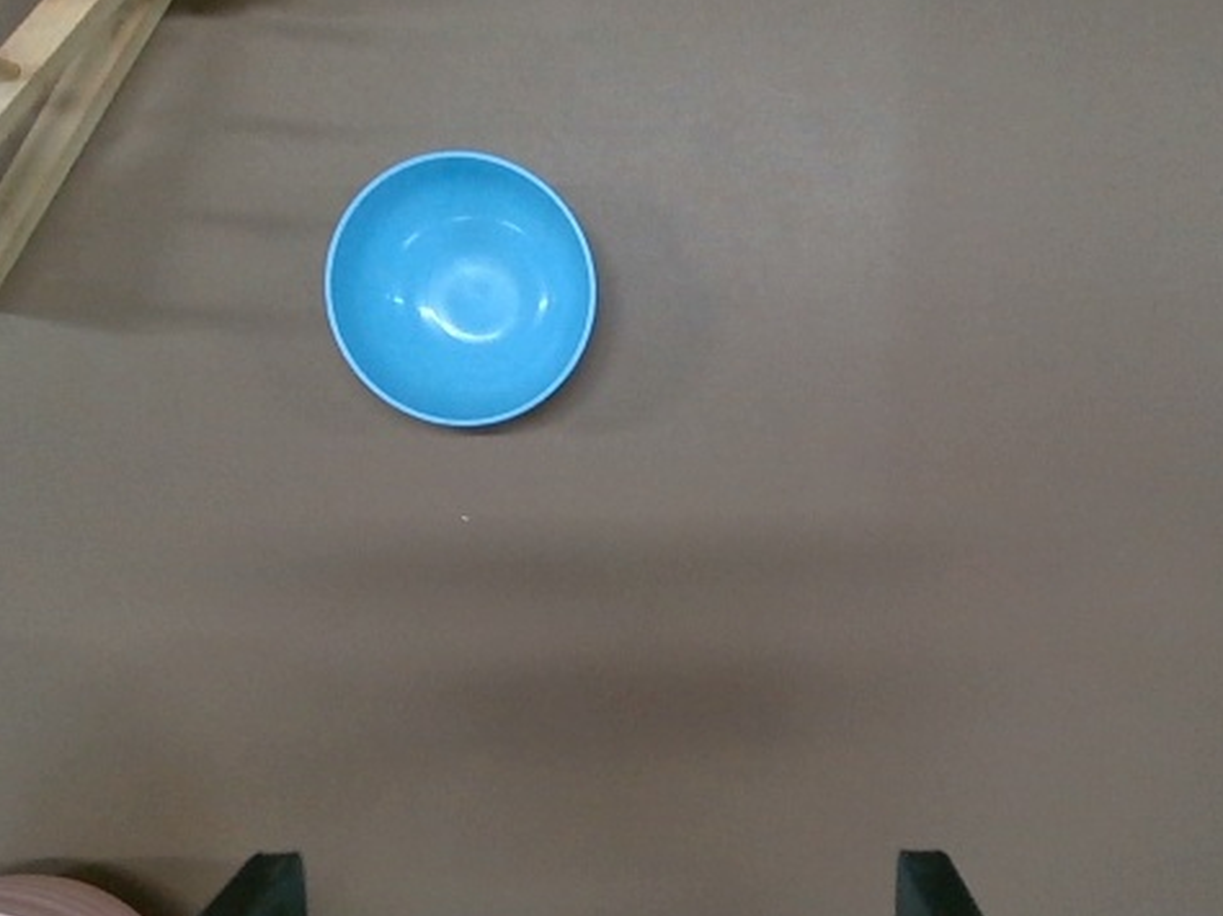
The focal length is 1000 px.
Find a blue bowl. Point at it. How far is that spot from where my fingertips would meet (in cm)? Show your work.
Where the fingertips would meet: at (603, 874), depth ≈ 16.4 cm
Blue bowl: at (460, 267), depth ≈ 53.0 cm
Forward = object depth − fingertip depth = 53.0 − 16.4 = 36.6 cm
Right of the fingertips ≈ -9.9 cm
Down from the fingertips ≈ -18.4 cm
Straight-line distance = √(forward² + right² + down²) = √(36.6² + (-9.9)² + (-18.4)²) = 42.1 cm
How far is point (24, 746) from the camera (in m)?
0.578
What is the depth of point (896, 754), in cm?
59.1
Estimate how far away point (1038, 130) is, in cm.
53.7
